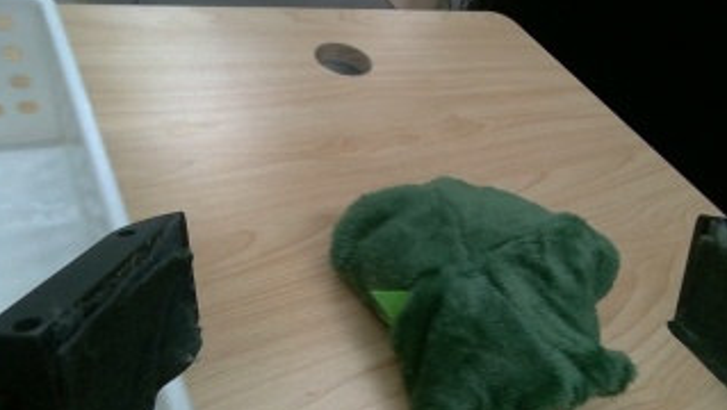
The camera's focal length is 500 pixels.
[INFO] depth of the toy at pixel (484,301): 21.4 centimetres.
[INFO] depth of the spot at (33,48): 25.1 centimetres.
[INFO] the toy at pixel (484,301) distance from the spot at (156,149): 21.5 centimetres.
